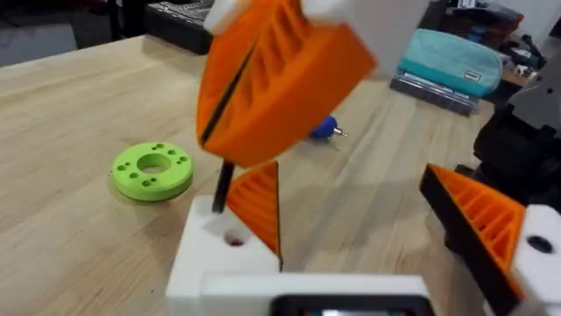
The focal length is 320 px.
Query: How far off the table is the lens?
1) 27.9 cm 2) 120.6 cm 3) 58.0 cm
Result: 1
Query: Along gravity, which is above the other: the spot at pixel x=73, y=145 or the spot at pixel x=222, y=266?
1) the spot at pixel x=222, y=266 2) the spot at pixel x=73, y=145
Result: 1
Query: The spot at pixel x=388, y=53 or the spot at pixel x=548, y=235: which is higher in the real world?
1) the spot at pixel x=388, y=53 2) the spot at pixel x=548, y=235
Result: 1
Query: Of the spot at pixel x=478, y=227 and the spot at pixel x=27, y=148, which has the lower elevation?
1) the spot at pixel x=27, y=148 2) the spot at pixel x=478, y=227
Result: 1
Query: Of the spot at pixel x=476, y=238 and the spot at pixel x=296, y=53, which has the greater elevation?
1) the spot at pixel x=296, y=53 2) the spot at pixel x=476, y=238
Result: 1
